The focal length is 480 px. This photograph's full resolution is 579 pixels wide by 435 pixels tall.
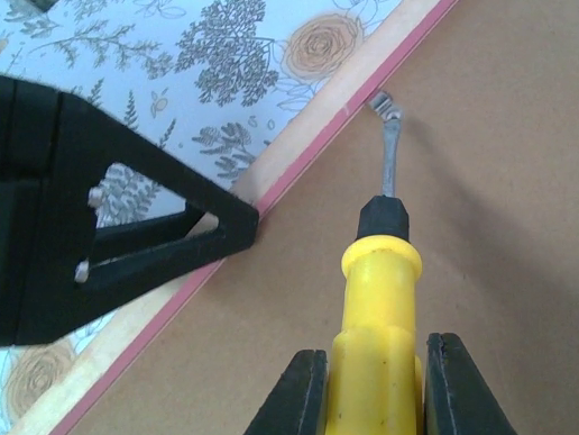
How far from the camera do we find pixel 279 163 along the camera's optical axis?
192mm

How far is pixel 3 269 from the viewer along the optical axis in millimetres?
117

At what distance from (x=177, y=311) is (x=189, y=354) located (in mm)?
18

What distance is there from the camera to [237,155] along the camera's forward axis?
0.739 feet

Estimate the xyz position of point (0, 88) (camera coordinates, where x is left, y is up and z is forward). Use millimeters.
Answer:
(63, 28, 112)

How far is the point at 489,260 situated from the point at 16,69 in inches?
12.81

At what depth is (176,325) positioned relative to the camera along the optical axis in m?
0.19

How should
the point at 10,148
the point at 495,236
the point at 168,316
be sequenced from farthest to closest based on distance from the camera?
the point at 168,316 → the point at 495,236 → the point at 10,148

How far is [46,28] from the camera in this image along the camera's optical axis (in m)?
0.34

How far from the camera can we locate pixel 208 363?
0.595 ft

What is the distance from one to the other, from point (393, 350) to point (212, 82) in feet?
0.66

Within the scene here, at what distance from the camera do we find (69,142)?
0.12 m

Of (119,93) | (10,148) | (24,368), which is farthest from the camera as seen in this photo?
(119,93)

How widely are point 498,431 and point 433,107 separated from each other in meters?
0.14

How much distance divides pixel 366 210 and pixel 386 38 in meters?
0.11

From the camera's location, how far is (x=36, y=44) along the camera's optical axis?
0.34 meters

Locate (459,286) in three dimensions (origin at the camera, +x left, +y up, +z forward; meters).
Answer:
(-0.055, -0.022, 0.150)

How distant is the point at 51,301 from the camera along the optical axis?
0.13 metres

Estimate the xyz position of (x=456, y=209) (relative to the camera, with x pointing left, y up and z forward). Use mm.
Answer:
(-57, 3, 160)

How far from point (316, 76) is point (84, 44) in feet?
0.56

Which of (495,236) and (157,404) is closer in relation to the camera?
(495,236)

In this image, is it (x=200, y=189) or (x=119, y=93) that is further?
(x=119, y=93)
